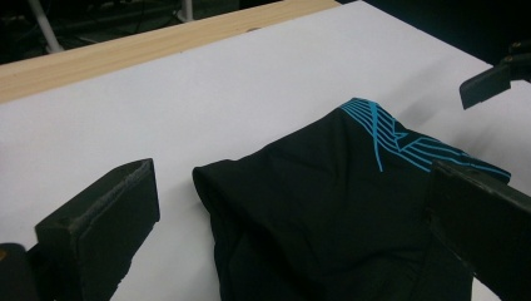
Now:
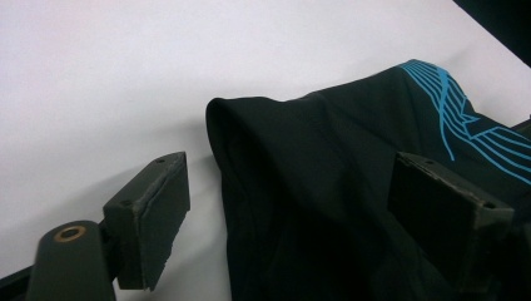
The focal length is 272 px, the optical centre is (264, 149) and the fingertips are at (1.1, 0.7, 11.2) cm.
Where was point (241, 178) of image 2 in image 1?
[218, 212]
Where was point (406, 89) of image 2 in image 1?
[342, 124]
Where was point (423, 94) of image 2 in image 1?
[358, 125]
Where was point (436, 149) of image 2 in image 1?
[366, 166]
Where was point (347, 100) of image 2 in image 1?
[294, 143]
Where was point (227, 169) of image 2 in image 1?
[211, 209]
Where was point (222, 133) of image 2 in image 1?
[203, 186]
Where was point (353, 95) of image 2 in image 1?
[300, 139]
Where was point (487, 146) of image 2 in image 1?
[413, 154]
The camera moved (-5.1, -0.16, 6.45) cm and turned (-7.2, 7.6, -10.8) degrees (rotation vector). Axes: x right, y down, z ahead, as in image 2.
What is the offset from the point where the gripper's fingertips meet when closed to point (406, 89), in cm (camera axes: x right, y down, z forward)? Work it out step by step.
Match in image 1: (342, 124)
Lens distortion: small
With the camera's turn undone = (342, 124) rotated by (7.2, -7.6, 10.8) degrees = (312, 102)
Parallax in x = 312 - 406 = -94 px
Pixels from centre = 312 - 264 = 48 px
Depth = (focal length * move right - pixels from centre * move ahead) / parallax = (272 * (-5.1) - 48 * 6.45) / (-94) = (-1387.2 - 309.6) / (-94) = -1696.8 / (-94) = 18.1 cm
Right of the camera = (x - centre x) * depth / focal length = (406 - 264) * 18.1 / 272 = 9.4 cm
Down from the camera = (y - centre y) * depth / focal length = (89 - 149) * 18.1 / 272 = -4.0 cm
From the fingertips = (right, down, depth) - fingertips = (9.4, -4.0, 18.1) - (1.1, 0.7, 11.2) = (8.3, -4.7, 6.9) cm
Between the fingers? no
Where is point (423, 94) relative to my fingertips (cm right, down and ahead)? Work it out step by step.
Match in image 1: (358, 125)
Lens distortion: small
With the camera's turn undone = (358, 125) rotated by (7.2, -7.6, 10.8) degrees = (326, 106)
Parallax in x = 326 - 423 = -97 px
Pixels from centre = 326 - 264 = 62 px
Depth = (focal length * move right - pixels from centre * move ahead) / parallax = (272 * (-5.1) - 62 * 6.45) / (-97) = (-1387.2 - 399.9) / (-97) = -1787.1 / (-97) = 18.4 cm
Right of the camera ~ 10.9 cm
Down from the camera ~ -3.8 cm
From the fingertips = (right, down, depth) - fingertips = (10.9, -3.8, 18.4) - (1.1, 0.7, 11.2) = (9.8, -4.5, 7.2) cm
Between the fingers? no
